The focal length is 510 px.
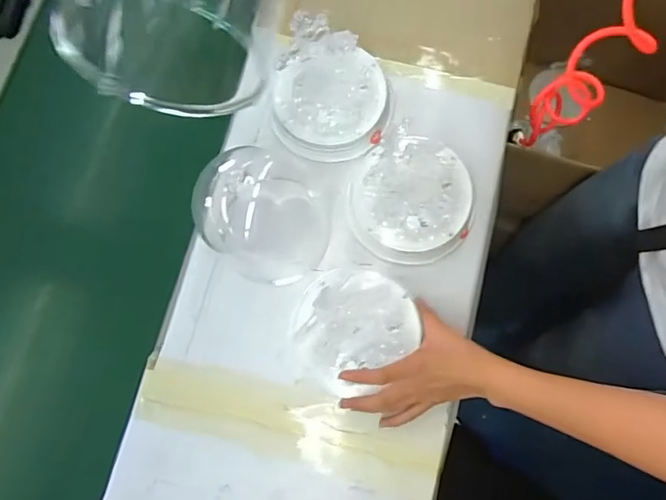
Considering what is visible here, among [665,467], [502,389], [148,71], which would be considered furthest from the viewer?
[148,71]

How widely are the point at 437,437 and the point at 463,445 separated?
0.265m

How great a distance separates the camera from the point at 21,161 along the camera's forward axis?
3.126 ft

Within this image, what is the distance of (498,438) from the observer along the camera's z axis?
30.16 inches

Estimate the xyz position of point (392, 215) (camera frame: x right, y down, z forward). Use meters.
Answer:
(0.067, -0.039, 0.564)

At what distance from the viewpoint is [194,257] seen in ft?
1.984

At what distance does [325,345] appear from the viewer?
0.534m

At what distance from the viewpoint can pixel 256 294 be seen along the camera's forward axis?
0.596 metres

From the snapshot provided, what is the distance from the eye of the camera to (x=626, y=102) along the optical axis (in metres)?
1.042

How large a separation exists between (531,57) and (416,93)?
0.603 meters

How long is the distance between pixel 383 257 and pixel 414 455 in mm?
221

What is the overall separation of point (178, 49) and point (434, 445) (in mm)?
552

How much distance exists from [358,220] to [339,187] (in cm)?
5.9

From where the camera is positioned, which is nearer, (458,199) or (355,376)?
(355,376)

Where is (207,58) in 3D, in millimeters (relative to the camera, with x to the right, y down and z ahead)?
(-156, -240, 651)

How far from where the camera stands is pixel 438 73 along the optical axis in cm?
63.8

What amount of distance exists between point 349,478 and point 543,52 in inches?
37.93

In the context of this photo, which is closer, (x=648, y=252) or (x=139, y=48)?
(x=648, y=252)

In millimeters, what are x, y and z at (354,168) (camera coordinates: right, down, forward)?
(27, -99, 614)

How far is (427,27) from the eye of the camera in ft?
2.083

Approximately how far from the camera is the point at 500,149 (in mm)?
622

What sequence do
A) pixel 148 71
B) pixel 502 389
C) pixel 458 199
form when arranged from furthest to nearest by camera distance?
pixel 148 71 > pixel 458 199 > pixel 502 389

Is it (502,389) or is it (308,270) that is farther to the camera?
(308,270)
